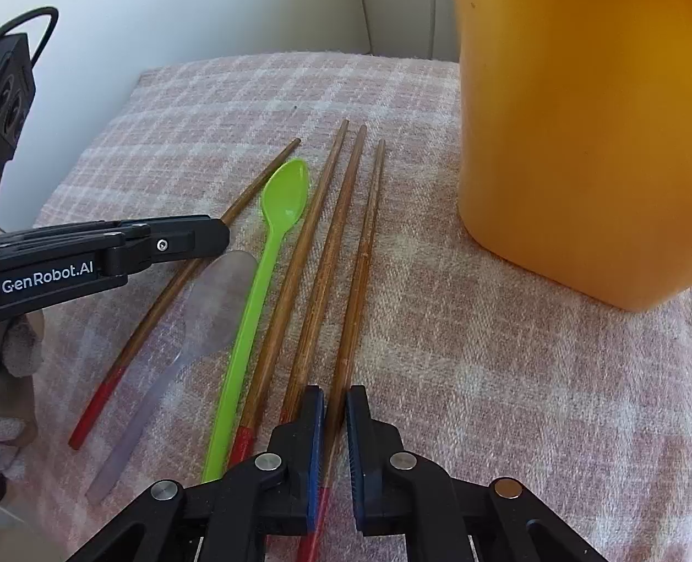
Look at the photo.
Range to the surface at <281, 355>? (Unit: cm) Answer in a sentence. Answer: From the viewpoint of this photo, the surface at <281, 355> is 13.4 cm away.
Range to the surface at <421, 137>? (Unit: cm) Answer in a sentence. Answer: From the viewpoint of this photo, the surface at <421, 137> is 17.7 cm away.
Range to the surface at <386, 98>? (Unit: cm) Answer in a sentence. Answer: From the viewpoint of this photo, the surface at <386, 98> is 19.9 cm away.
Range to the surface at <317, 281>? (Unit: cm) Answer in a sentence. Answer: From the viewpoint of this photo, the surface at <317, 281> is 14.4 cm away.
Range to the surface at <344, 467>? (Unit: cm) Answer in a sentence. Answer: From the viewpoint of this photo, the surface at <344, 467> is 11.0 cm away.
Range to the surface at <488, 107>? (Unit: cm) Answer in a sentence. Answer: From the viewpoint of this photo, the surface at <488, 107> is 8.1 cm away.
